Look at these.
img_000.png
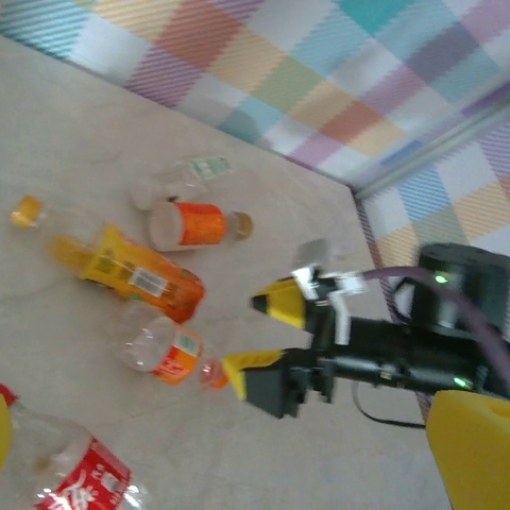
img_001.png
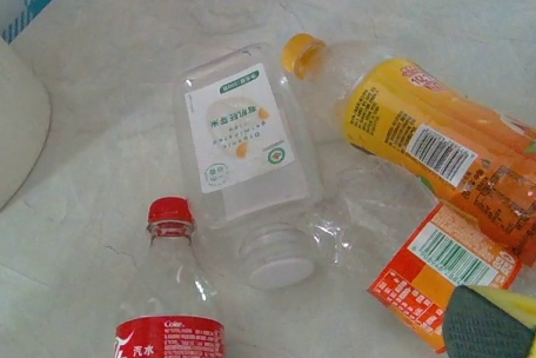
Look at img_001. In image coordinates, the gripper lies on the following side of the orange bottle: left.
